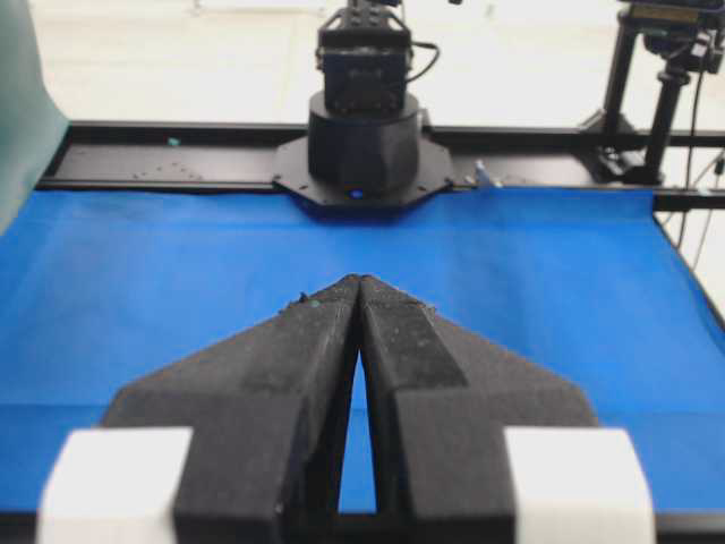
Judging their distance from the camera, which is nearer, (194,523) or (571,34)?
(194,523)

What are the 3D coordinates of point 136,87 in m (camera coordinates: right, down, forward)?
(-0.910, -0.764, 3.067)

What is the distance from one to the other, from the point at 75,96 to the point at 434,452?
3.190m

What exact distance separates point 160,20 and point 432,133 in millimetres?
3374

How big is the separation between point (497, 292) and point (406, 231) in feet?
0.424

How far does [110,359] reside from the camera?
570 millimetres

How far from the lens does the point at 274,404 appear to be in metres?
0.091

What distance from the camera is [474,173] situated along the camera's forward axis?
848mm

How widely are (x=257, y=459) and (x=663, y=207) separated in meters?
0.784

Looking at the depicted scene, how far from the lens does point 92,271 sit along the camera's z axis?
0.672 metres

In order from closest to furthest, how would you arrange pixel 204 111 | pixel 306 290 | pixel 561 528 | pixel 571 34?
pixel 561 528 < pixel 306 290 < pixel 204 111 < pixel 571 34

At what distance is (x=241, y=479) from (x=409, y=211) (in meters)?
0.683

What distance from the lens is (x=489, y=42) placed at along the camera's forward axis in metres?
3.298

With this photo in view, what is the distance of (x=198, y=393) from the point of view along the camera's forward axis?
0.092 m

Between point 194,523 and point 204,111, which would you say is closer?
point 194,523

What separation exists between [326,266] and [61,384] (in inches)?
10.03

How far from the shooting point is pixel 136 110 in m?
2.843

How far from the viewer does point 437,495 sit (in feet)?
0.253

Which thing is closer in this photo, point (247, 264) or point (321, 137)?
point (247, 264)

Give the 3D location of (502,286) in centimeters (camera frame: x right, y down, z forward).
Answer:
(13.9, 1.7, 65.7)

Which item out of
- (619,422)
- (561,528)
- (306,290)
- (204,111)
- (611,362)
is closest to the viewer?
(561,528)

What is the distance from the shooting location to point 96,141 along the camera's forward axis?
36.07 inches

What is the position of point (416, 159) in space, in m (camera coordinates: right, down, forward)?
(0.072, -0.118, 0.786)
